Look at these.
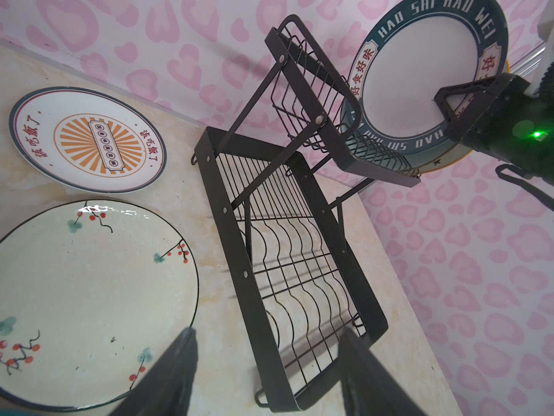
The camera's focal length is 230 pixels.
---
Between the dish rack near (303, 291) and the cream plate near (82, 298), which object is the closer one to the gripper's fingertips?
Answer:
the cream plate
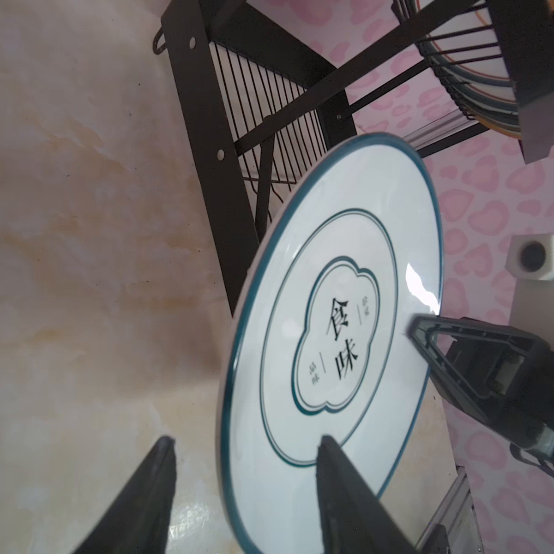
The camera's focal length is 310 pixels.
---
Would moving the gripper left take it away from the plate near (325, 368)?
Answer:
yes
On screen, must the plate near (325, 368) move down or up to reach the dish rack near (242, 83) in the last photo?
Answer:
up
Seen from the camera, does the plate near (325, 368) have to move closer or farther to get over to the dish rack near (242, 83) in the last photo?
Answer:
farther
